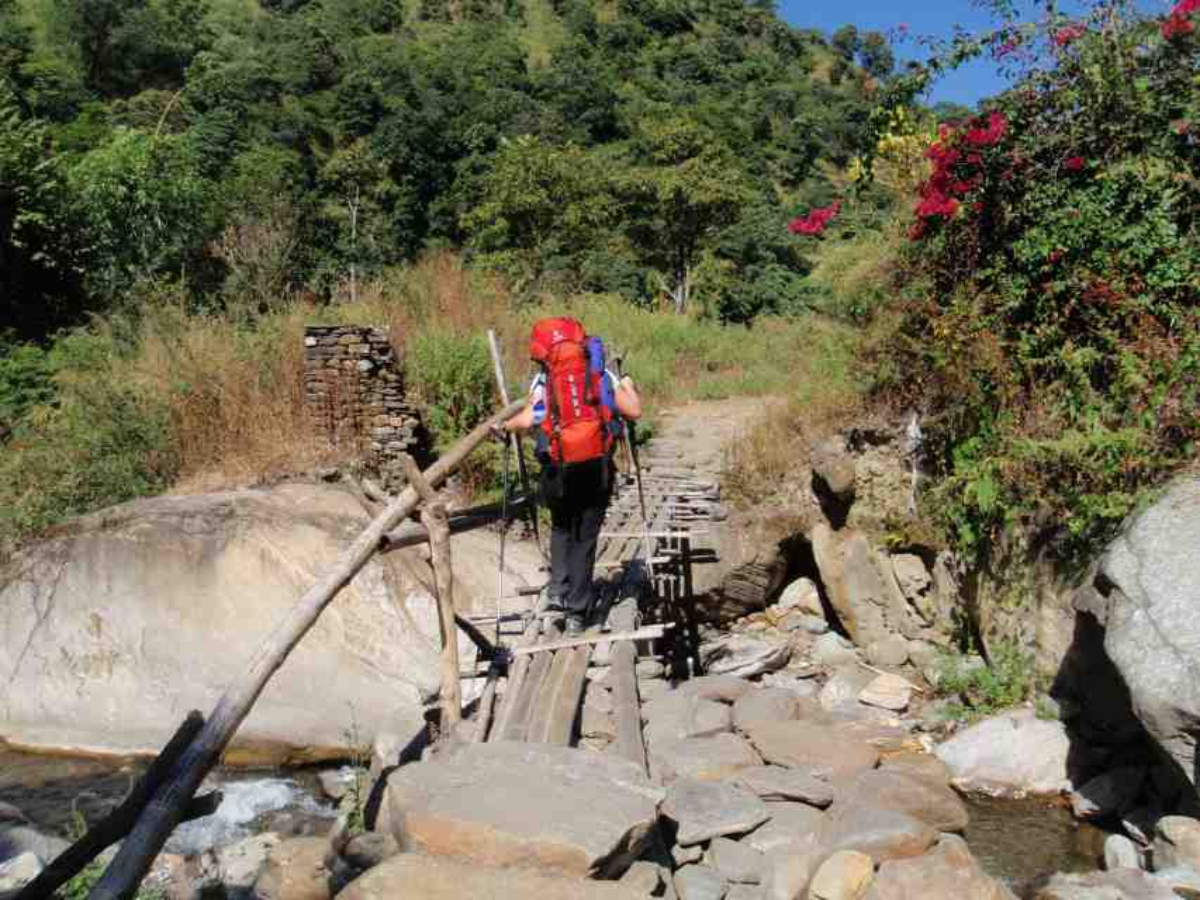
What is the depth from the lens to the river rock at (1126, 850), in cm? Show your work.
Edges: (1102, 855), (1143, 855)
True size parallel to the image plane ≈ 23.0 cm
Size in pixels = 1143 − 1102 = 41 px
Focal length ≈ 1000 px
Distance from the camera = focal length × true size ÷ size in pixels = 1000 × 23.0 ÷ 41 = 561.0 cm
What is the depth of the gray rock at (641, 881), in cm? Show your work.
Edges: (618, 880), (663, 880)
True size parallel to the image plane ≈ 16.7 cm
Size in pixels = 663 − 618 = 45 px
Distance from the camera = focal length × true size ÷ size in pixels = 1000 × 16.7 ÷ 45 = 371.1 cm
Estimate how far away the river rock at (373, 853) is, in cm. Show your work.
Edges: (344, 859), (391, 836)
True size parallel to the image plane ≈ 22.0 cm
Size in pixels = √((391 − 344)² + (859 − 836)²) = 52 px
Distance from the camera = focal length × true size ÷ size in pixels = 1000 × 22.0 ÷ 52 = 423.1 cm
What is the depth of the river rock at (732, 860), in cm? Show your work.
Edges: (705, 860), (766, 860)
True size parallel to the image plane ≈ 28.8 cm
Size in pixels = 766 − 705 = 61 px
Distance from the camera = focal length × true size ÷ size in pixels = 1000 × 28.8 ÷ 61 = 472.1 cm
